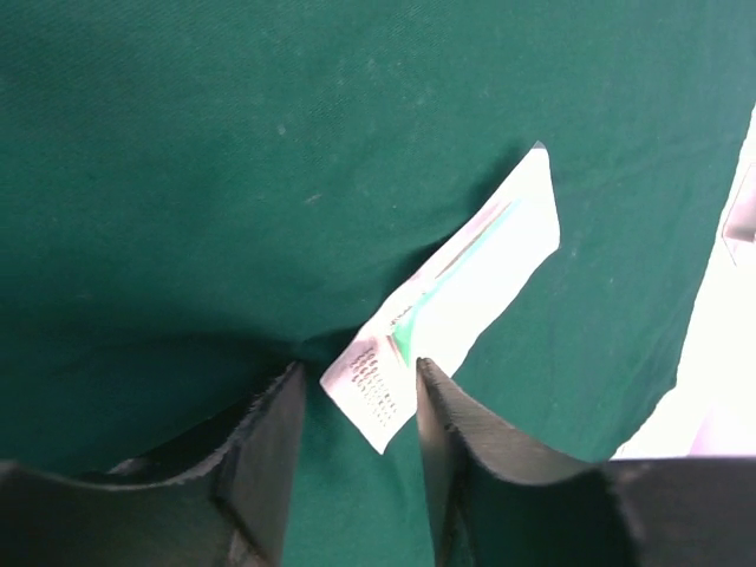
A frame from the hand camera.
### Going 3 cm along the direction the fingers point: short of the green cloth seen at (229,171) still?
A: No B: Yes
A

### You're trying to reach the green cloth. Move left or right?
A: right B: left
B

